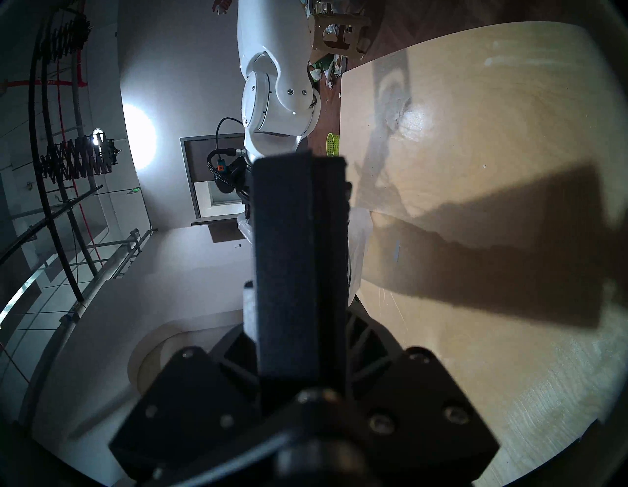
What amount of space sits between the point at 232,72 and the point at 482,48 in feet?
13.56

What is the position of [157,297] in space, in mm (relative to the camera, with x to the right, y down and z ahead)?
(-1565, 583, 2327)

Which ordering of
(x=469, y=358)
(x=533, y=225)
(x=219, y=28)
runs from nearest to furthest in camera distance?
1. (x=533, y=225)
2. (x=469, y=358)
3. (x=219, y=28)

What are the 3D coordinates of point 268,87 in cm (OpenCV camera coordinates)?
(-5.0, -18.9, 27.8)

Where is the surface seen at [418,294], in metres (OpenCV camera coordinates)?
(0.196, 0.095, 0.414)

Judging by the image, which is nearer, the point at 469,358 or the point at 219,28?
the point at 469,358

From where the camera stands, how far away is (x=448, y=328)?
34.8 cm

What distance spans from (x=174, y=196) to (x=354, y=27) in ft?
12.04

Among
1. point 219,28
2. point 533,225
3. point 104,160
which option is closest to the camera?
point 533,225

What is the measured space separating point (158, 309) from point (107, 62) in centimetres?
475.4

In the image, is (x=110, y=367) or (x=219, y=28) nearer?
(x=110, y=367)

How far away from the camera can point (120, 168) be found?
4.53 m

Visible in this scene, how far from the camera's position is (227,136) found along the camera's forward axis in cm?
374.1

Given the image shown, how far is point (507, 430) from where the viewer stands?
0.733 feet

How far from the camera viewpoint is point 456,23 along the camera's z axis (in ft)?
3.04

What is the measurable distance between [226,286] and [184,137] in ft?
8.70

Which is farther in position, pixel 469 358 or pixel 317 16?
pixel 317 16

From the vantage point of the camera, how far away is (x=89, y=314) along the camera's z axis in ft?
6.73

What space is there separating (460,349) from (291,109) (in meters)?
0.41

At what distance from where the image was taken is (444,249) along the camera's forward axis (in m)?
0.34

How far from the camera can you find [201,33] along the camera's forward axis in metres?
2.96

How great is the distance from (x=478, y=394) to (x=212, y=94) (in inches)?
171.23

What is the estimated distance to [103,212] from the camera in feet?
16.91
